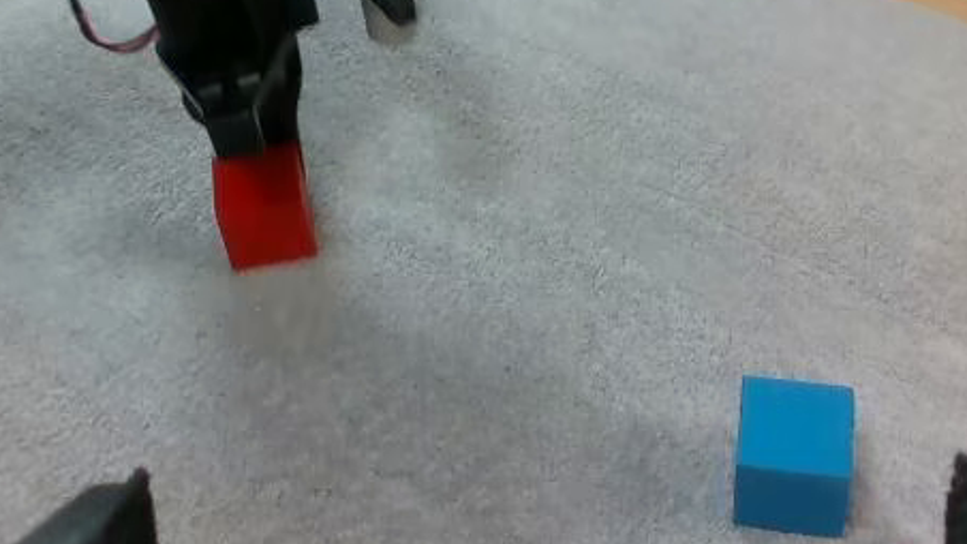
Please check if the blue cube's width goes beyond 9 cm. Write 1 for yes and 0 for no.
0
Give me the depth of the blue cube.
46.1 cm from the camera.
